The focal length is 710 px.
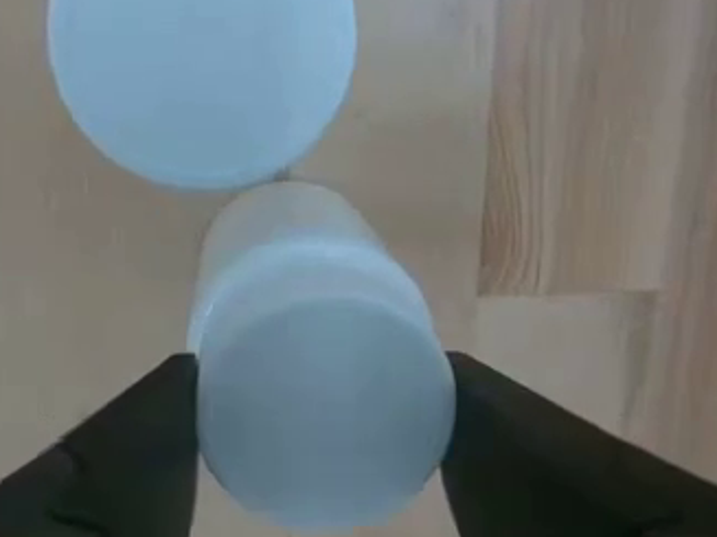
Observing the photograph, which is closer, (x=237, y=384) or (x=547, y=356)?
(x=237, y=384)

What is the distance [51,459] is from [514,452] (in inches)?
1.94

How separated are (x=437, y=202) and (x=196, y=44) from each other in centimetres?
9.3

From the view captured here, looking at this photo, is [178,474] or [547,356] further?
[547,356]

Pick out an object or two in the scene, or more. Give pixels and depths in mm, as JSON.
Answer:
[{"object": "cap", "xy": [229, 417], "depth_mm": 93}]

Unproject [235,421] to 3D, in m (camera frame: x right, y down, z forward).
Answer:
(-0.016, 0.020, 0.093)

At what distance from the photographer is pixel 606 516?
0.216ft

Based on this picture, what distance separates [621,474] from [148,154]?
0.06 metres

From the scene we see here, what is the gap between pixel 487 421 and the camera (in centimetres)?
8.9

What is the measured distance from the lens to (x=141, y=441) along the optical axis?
73 millimetres

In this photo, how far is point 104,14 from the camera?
0.250 ft

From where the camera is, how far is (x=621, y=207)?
0.565 feet

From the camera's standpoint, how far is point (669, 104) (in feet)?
0.55

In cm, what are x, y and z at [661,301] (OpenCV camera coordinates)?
(7.0, 0.8, 18.1)

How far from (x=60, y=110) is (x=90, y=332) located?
5.0cm

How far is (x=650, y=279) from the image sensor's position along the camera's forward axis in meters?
0.18

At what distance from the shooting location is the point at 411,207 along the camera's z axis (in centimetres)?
16.3

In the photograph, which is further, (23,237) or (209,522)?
(209,522)
